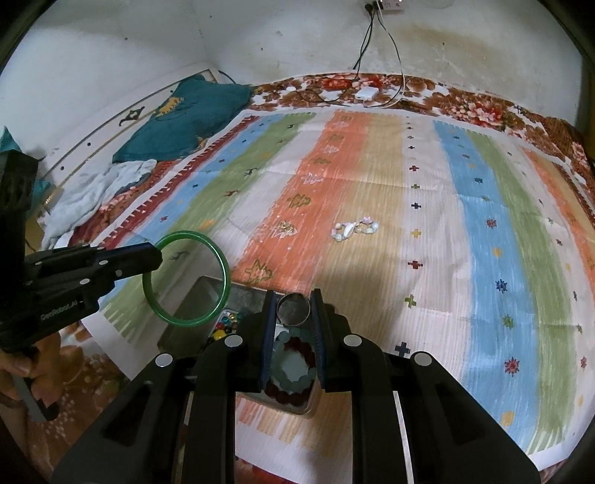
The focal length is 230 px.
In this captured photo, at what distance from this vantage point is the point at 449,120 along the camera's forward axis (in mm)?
547

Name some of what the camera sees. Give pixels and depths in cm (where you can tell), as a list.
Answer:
- small silver ring (295,307)
- pastel bead bracelet (355,228)
- bangle (219,261)
- box (201,298): 21.0 cm

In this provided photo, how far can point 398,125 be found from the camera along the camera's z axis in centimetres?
53.7

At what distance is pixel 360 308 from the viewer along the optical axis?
0.776 ft

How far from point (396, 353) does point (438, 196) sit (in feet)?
0.902

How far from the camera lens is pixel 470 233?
10.53 inches

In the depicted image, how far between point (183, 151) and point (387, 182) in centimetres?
60.8

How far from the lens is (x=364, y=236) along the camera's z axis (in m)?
0.304

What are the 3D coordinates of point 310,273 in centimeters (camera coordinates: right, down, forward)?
(1.7, 3.7, 28.1)

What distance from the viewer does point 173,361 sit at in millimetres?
61

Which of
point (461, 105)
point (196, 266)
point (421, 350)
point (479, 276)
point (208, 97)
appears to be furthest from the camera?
point (208, 97)

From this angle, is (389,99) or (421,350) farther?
(389,99)

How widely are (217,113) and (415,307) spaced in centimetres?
88.5

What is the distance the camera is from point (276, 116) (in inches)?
28.51

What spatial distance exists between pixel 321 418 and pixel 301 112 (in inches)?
32.38

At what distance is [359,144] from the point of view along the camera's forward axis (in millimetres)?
489

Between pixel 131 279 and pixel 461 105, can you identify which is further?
pixel 461 105

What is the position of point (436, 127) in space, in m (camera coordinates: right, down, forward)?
(0.406, -0.338, 0.513)
